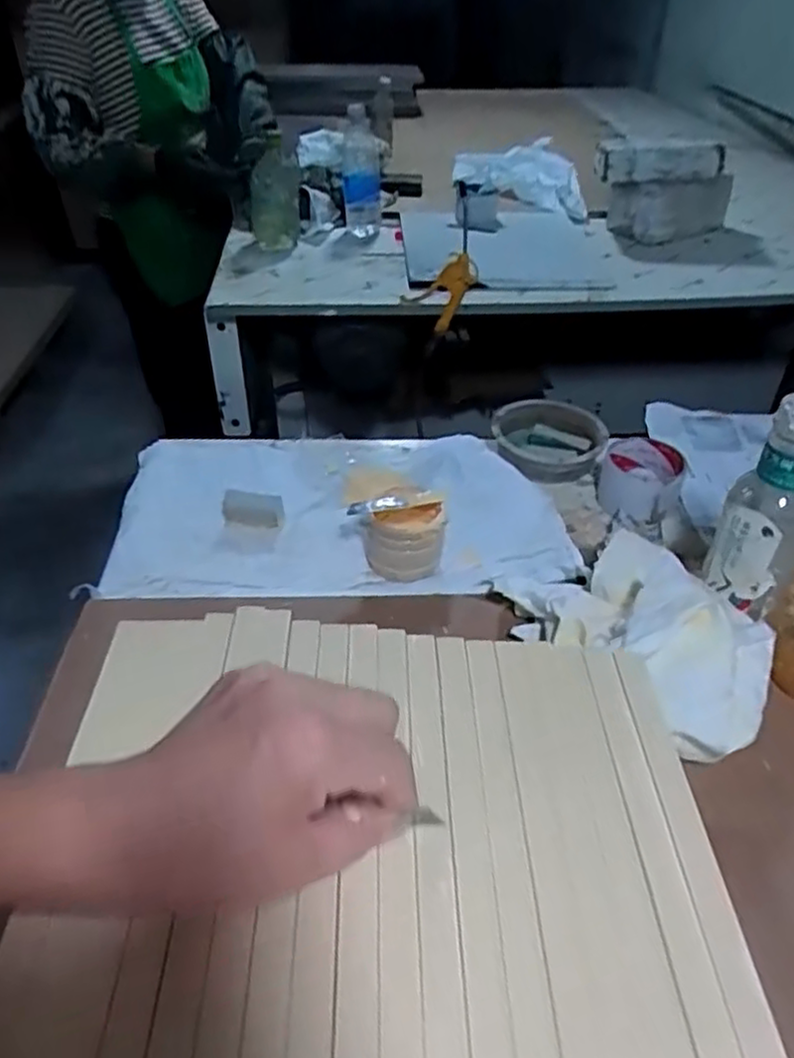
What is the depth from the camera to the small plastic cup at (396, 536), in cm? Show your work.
Edge pixels: (348, 516), (446, 516)
Actual size across the line of sight ≈ 8.9 cm
Size in pixels = 446 - 348 = 98 px
Focal length ≈ 730 px
Depth = focal length * actual size / size in pixels = 730 * 8.9 / 98 = 66.3 cm
